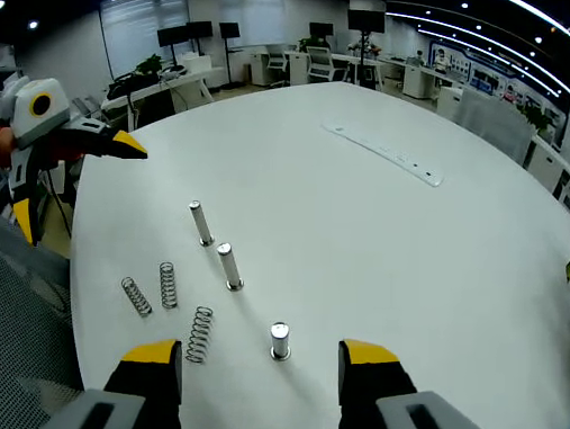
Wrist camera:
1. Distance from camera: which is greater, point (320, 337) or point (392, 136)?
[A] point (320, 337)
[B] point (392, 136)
B
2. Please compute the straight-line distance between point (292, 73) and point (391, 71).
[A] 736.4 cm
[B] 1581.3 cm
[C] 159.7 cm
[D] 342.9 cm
D
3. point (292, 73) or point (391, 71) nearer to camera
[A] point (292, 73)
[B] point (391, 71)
A
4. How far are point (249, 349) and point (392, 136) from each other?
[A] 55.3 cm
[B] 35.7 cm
A
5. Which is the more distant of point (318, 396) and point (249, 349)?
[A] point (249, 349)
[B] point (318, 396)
A
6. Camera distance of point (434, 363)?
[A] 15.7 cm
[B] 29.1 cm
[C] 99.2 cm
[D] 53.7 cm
A
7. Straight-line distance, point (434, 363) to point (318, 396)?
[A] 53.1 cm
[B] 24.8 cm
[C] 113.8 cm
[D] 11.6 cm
D
